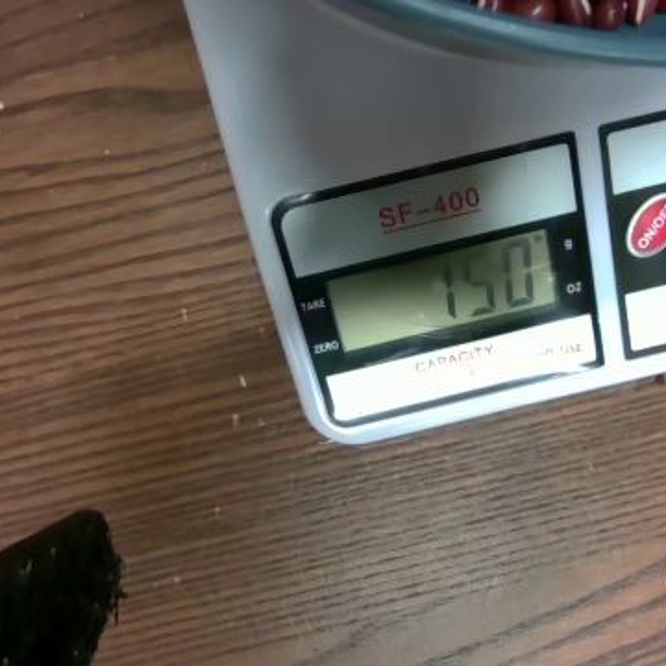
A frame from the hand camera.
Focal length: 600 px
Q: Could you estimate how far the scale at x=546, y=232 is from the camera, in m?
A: The depth is 0.137m.
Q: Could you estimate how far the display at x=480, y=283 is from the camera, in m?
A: The depth is 0.140m.
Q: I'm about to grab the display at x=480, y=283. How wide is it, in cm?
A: Probably around 1.7cm.
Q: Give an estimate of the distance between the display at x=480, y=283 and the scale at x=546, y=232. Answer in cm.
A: Straight line: 1.9cm.
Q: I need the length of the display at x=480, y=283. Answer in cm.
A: I'd guess 5.1cm.
